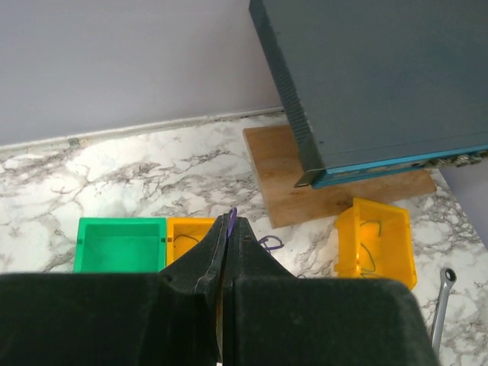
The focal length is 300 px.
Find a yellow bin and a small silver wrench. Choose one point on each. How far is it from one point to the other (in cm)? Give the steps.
Yellow bin: pixel (375, 236), depth ≈ 62.6 cm
Small silver wrench: pixel (447, 274), depth ≈ 63.3 cm
Gap across the image ≈ 18.0 cm
Depth gap = 63.3 - 62.6 = 0.7 cm
Total distance = √(gap across the image² + depth gap²) = √(18.0² + 0.7²) = 18.0 cm
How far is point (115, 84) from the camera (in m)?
0.479
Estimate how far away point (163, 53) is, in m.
0.457
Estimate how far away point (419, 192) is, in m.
0.701
